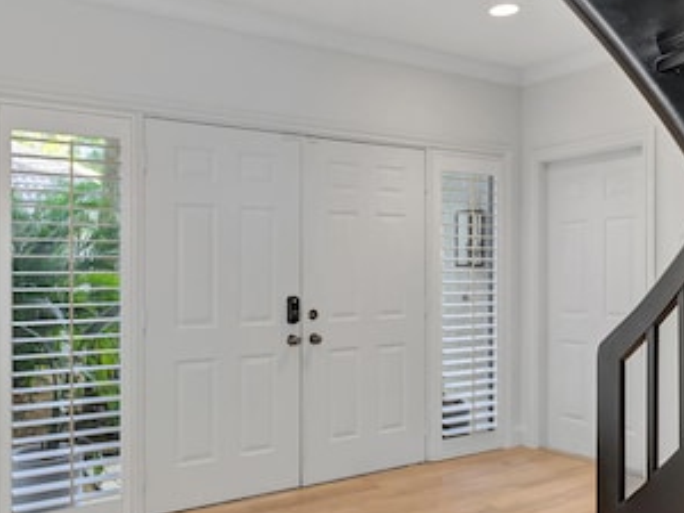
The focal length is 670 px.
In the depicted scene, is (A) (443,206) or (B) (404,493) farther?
(A) (443,206)

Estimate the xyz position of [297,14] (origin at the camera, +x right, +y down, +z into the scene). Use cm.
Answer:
(-23, -124, 349)

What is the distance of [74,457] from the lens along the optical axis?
2.97 metres

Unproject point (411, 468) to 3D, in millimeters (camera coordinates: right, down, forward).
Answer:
(411, 1254, 3961)

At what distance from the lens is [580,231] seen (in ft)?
14.0

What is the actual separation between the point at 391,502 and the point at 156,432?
122 cm

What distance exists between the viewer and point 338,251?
3.77 metres

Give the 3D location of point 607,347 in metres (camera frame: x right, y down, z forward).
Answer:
(1.03, 0.35, 2.61)

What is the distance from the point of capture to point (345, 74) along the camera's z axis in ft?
12.5

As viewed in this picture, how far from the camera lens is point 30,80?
9.54 feet

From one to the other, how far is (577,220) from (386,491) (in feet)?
6.81

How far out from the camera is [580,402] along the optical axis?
4.25m

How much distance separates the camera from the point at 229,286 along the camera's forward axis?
3416 millimetres

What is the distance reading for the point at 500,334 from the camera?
14.3 feet

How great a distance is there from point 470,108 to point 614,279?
137 centimetres

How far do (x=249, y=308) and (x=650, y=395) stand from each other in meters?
1.91

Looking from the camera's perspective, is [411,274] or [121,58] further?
[411,274]

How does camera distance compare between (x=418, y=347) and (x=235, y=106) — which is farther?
(x=418, y=347)

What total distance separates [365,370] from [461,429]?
830mm

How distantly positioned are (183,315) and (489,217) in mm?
2121

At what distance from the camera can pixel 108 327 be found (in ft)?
10.1
